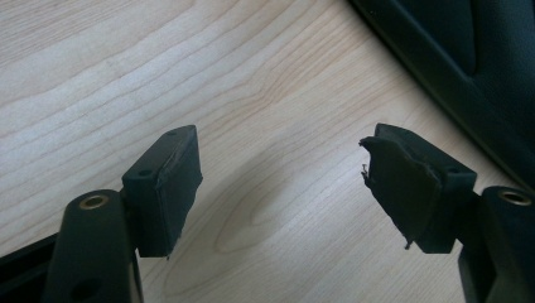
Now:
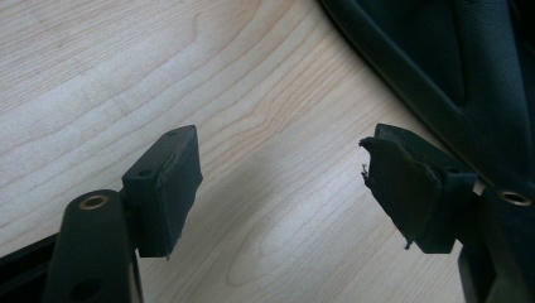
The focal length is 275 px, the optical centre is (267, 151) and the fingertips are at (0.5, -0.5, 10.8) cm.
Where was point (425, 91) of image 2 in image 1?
[434, 63]
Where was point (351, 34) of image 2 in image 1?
[359, 1]
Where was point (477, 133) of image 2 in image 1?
[487, 107]
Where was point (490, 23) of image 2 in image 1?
out of view
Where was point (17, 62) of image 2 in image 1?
[12, 19]
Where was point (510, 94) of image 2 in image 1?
[525, 61]
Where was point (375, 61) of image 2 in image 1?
[384, 30]
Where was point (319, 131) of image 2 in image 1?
[317, 103]
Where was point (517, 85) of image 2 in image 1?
[532, 52]
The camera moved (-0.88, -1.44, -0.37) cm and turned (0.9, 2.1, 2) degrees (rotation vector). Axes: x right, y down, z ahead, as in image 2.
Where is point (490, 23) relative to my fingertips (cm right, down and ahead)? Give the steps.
Match in image 1: out of view, so can't triangulate
Estimated depth ≈ 15.8 cm
Right of the camera ≈ 12.9 cm
Down from the camera ≈ -7.5 cm
From the fingertips = (right, down, depth) - fingertips = (12.9, -7.5, 15.8) - (0.5, -0.5, 10.8) = (12.4, -7.0, 5.0) cm
Would the fingertips close on that exact spot? no
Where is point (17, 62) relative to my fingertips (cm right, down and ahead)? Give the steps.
Match in image 1: (12, 19)
Lens distortion: small
Without the rotation = (12, 19) rotated by (-0.9, -2.1, -2) degrees = (-10, 29)
Disparity in y = 29 - 62 = -33 px
Pixels from centre = 29 - 151 = -122 px
Depth = (focal length × move down - pixels from centre × move ahead) / disparity = (275 × (-1.44) - (-122) × (-0.37)) / (-33) = (-396 - 45.14) / (-33) = -441.14 / (-33) = 13.4 cm
Right of the camera = (x - centre x) × depth / focal length = (17 - 267) × 13.4 / 275 = -12.2 cm
Down from the camera = (y - centre y) × depth / focal length = (62 - 151) × 13.4 / 275 = -4.3 cm
From the fingertips = (right, down, depth) - fingertips = (-12.2, -4.3, 13.4) - (0.5, -0.5, 10.8) = (-12.7, -3.8, 2.6) cm
Would the fingertips close on that exact spot? no
